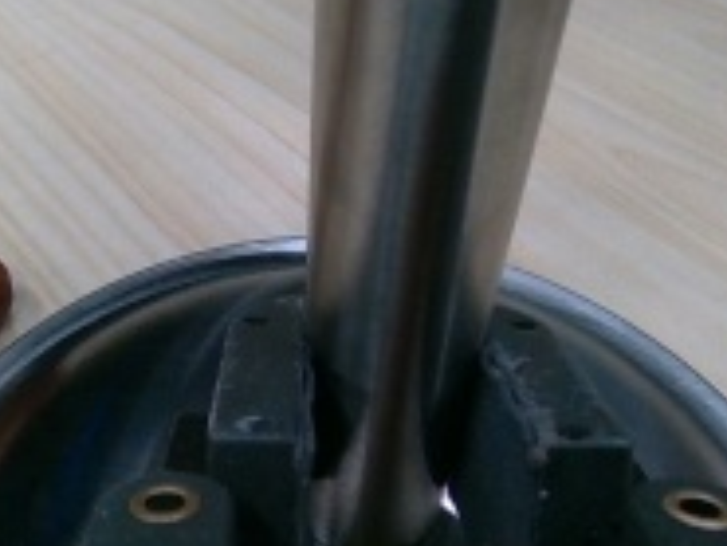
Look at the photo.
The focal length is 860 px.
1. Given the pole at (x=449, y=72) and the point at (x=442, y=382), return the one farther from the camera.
The point at (x=442, y=382)
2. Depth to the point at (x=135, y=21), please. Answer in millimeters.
243mm
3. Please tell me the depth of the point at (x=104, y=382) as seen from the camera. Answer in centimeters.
13.5cm
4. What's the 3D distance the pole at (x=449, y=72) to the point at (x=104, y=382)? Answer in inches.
3.7in
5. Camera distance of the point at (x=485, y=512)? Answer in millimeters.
83mm
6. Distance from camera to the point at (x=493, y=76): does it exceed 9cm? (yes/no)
No
